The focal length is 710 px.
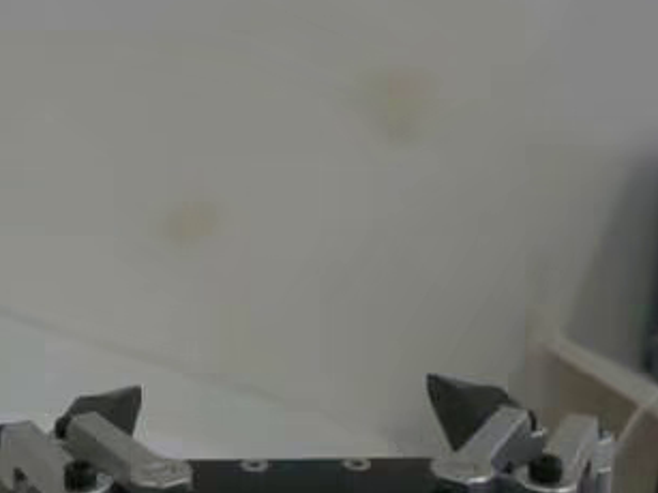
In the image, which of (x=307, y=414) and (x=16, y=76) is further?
(x=307, y=414)

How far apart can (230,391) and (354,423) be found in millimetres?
142

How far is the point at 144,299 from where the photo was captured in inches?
26.81

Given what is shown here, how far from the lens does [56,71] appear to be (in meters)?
0.624

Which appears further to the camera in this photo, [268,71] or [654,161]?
[654,161]

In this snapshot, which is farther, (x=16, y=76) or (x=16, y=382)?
(x=16, y=76)

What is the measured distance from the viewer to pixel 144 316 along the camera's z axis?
2.242 feet

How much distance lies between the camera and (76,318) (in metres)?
0.665

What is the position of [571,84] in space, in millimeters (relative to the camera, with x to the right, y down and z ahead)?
(247, -167, 755)

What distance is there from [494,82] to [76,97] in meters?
0.413

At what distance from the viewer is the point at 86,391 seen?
0.552 meters

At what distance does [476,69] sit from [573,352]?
0.302 m

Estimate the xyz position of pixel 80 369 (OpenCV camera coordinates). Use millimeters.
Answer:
(-212, 105, 587)

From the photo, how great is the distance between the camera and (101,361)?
628 millimetres

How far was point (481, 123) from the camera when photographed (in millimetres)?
738

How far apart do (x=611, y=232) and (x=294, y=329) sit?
0.358 m

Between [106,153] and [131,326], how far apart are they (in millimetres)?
170

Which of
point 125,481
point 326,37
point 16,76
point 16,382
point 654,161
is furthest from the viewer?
point 654,161

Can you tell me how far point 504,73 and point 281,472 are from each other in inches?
25.40

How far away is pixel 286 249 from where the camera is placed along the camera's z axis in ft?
2.326

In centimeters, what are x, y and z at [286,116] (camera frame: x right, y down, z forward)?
(-4.3, -12.6, 68.7)

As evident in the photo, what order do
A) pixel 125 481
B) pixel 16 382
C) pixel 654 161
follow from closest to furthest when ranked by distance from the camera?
pixel 125 481
pixel 16 382
pixel 654 161

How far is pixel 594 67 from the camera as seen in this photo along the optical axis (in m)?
0.758
